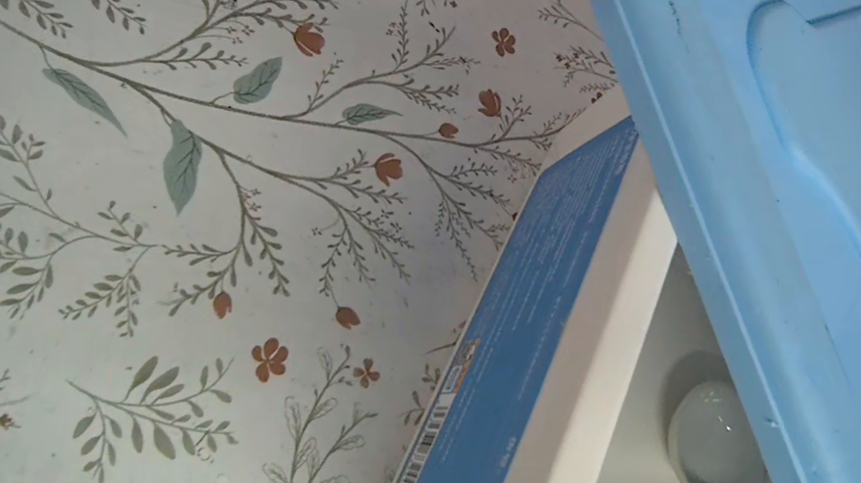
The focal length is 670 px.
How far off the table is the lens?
32.4 centimeters
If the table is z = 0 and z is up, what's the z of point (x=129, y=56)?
0.0 centimeters
